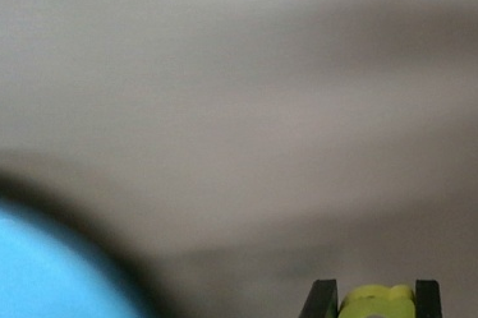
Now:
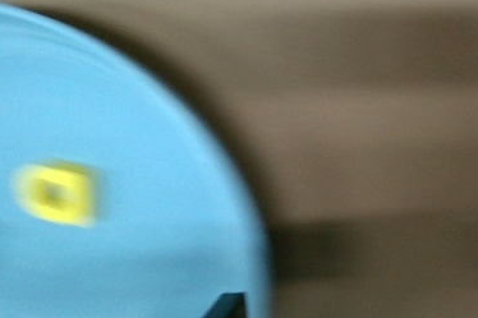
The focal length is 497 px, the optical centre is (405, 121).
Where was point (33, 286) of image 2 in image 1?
out of view
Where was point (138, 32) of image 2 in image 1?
[13, 174]
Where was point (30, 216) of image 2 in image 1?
out of view
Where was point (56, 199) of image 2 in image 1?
out of view
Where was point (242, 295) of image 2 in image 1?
on the gripper
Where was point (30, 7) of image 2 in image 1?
out of view
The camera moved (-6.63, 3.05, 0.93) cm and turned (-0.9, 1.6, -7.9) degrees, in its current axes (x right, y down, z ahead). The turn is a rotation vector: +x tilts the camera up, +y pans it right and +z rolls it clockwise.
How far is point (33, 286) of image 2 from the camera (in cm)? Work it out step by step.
Same point in image 1: out of view, so can't triangulate
Depth by eye ~ 21.9 cm
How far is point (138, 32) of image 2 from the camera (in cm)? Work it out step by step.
Same point in image 1: (13, 174)
Lens distortion: small
Without the rotation = (13, 174) rotated by (0.9, -1.6, 7.9) degrees = (-13, 111)
Shift in x = -13 - 138 = -151 px
Pixels from centre = -13 - 405 = -418 px
Depth = (focal length * move right - pixels from centre * move ahead) / shift = (497 * (-6.63) - (-418) * 0.93) / (-151) = (-3295.11 - (-388.74)) / (-151) = -2906.37 / (-151) = 19.2 cm
